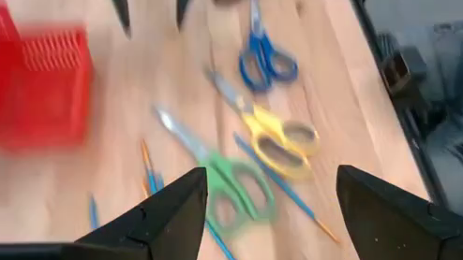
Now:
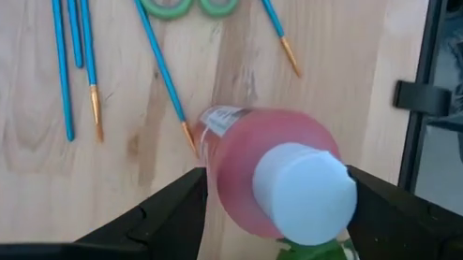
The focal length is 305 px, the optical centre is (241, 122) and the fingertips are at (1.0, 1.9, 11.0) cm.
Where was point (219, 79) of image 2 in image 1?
out of view
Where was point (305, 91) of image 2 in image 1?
[346, 255]
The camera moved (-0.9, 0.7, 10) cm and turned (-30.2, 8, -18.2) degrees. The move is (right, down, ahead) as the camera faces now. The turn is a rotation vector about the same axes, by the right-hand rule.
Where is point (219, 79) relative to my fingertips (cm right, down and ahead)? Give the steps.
In image 1: out of view, so can't triangulate
Depth ≈ 23.7 cm
Right of the camera = (x - centre x) * depth / focal length = (219 - 241) * 23.7 / 305 = -1.7 cm
Down from the camera = (y - centre y) * depth / focal length = (79 - 122) * 23.7 / 305 = -3.3 cm
Offset = (right, down, depth) - fingertips = (-1.7, -3.3, 23.7) - (1.0, 1.9, 11.0) = (-2.7, -5.2, 12.7) cm
Between the fingers? no
